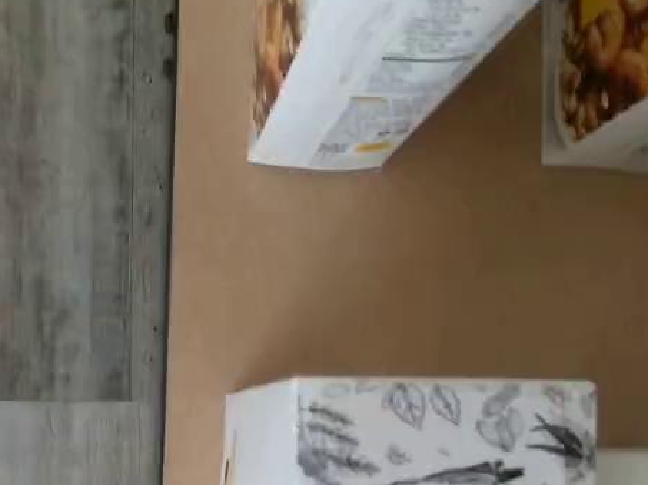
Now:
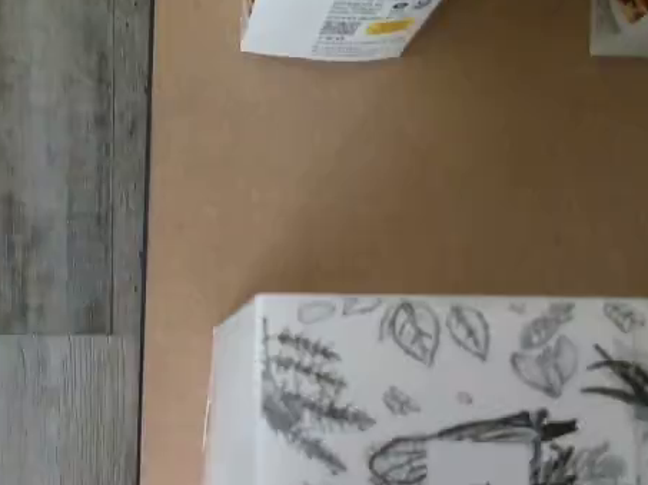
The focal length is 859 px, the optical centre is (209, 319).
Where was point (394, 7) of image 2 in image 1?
[378, 134]
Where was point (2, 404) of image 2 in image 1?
[30, 464]
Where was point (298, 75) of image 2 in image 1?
[296, 181]
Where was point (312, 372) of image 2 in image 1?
[334, 434]
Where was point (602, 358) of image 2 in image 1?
[541, 423]
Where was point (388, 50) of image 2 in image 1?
[372, 162]
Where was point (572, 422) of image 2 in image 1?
[520, 469]
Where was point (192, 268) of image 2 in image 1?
[207, 344]
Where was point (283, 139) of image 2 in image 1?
[284, 235]
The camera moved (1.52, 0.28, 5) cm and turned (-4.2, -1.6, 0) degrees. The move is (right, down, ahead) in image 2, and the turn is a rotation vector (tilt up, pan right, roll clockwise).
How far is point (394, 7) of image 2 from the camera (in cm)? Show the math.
Match in image 1: (378, 134)
Lens distortion: small
With the camera's turn undone = (378, 134) rotated by (4.2, 1.6, 0) degrees = (407, 66)
Disparity in y = 66 - 7 = 59 px
Pixels from centre = 66 - 319 = -253 px
Depth = (focal length · move down - pixels from centre · move ahead) / disparity = (859 · 0.28 - (-253) · 5) / 59 = (240.52 - (-1265)) / 59 = 1505.52 / 59 = 25.5 cm
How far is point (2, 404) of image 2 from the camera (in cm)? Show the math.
Match in image 1: (30, 464)
Lens distortion: small
With the camera's turn undone = (30, 464) rotated by (4.2, 1.6, 0) degrees = (56, 399)
Disparity in x = 56 - 2 = 54 px
Pixels from centre = 56 - 209 = -153 px
Depth = (focal length · move right - pixels from centre · move ahead) / disparity = (859 · 1.52 - (-153) · 5) / 54 = (1305.68 - (-765)) / 54 = 2070.68 / 54 = 38.3 cm
